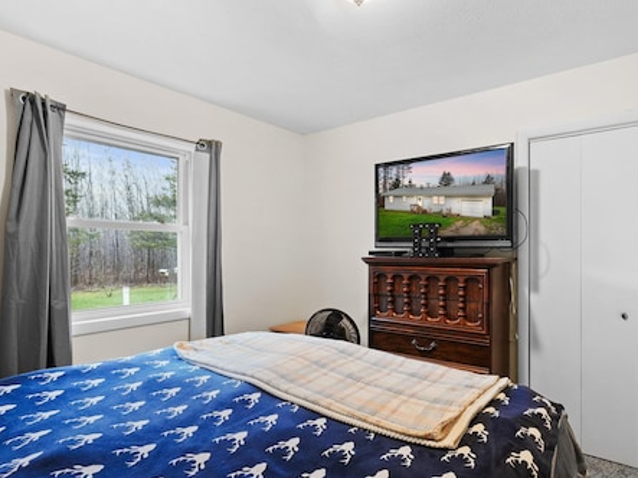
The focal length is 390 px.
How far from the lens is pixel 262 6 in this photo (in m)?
2.01

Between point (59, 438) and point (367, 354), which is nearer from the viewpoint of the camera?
point (59, 438)

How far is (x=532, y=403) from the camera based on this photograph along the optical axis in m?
1.28

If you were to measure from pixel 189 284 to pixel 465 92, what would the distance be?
2664mm

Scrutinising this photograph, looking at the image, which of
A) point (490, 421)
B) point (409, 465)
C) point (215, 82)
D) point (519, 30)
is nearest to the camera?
point (409, 465)

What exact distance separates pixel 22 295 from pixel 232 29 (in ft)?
6.27

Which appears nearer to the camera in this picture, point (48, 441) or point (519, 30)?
point (48, 441)

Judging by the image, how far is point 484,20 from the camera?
1.99 meters

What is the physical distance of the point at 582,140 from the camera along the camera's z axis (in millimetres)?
2381

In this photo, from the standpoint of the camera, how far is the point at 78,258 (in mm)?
2894

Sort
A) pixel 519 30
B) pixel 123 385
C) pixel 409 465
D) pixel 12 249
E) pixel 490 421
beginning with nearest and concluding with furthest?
pixel 409 465
pixel 490 421
pixel 123 385
pixel 519 30
pixel 12 249

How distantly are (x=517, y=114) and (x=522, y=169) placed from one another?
40cm

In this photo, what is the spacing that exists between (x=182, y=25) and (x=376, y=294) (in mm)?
2075

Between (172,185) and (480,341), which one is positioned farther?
(172,185)

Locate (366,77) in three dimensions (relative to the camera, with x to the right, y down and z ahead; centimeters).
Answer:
(35, -113, 274)

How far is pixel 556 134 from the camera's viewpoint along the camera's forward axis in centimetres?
248

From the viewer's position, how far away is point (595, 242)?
2317 millimetres

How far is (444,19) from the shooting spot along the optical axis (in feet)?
6.58

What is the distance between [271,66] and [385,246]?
1.66 m

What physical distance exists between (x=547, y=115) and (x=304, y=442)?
2586 millimetres

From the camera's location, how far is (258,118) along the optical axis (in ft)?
12.2

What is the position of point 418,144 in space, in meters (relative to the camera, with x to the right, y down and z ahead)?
(0.86, -0.80, 3.25)

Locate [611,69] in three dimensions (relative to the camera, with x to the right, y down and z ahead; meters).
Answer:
(1.85, -1.07, 2.28)
